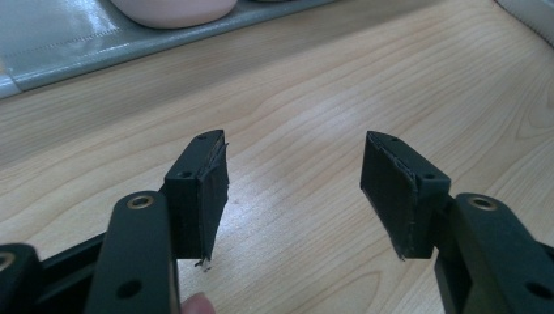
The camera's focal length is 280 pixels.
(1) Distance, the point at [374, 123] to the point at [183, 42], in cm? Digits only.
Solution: 15.1
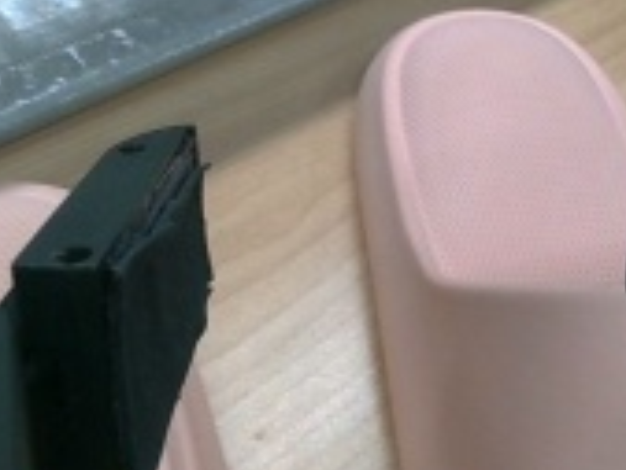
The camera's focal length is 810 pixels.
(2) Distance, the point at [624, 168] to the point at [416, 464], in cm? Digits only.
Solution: 10.7
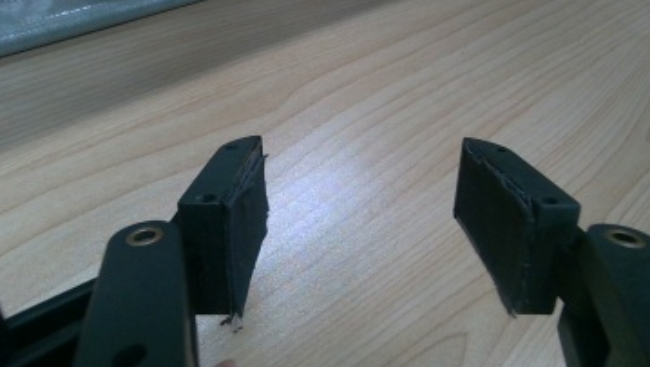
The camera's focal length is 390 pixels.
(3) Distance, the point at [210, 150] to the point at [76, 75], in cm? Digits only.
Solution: 6.6
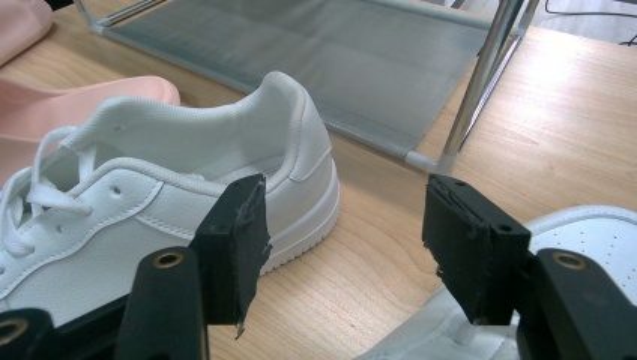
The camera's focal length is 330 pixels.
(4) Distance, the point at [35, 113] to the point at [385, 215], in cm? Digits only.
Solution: 32.9
